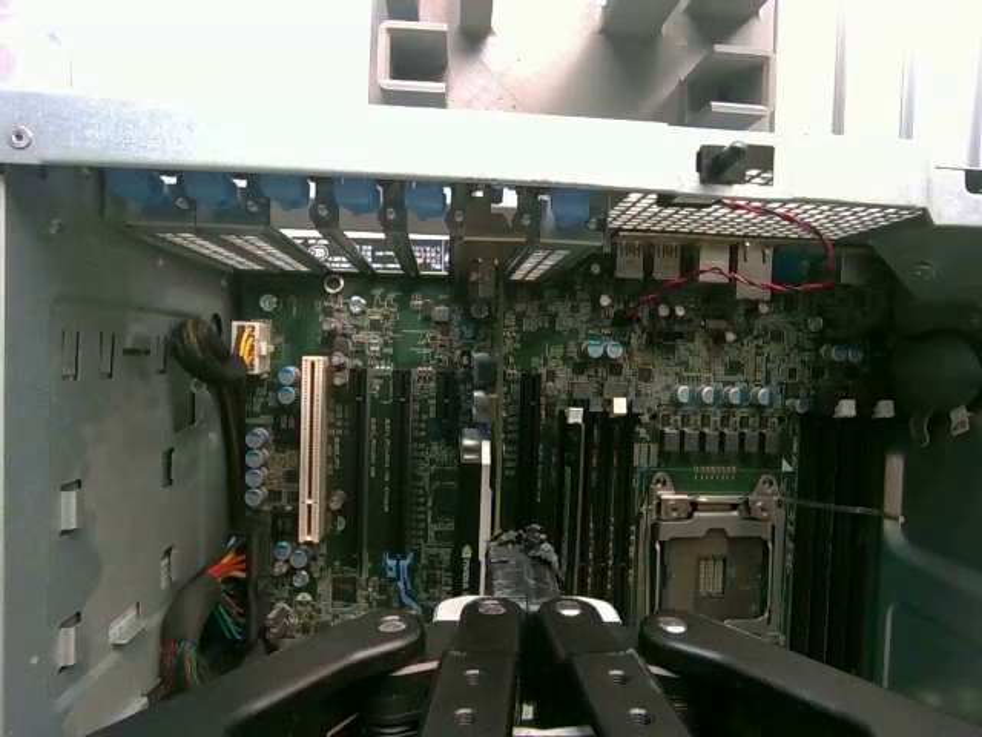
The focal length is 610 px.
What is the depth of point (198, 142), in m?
0.137
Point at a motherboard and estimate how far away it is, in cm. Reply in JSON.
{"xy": [611, 413], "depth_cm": 28.4}
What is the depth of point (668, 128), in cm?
14.6
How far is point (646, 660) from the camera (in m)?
0.096
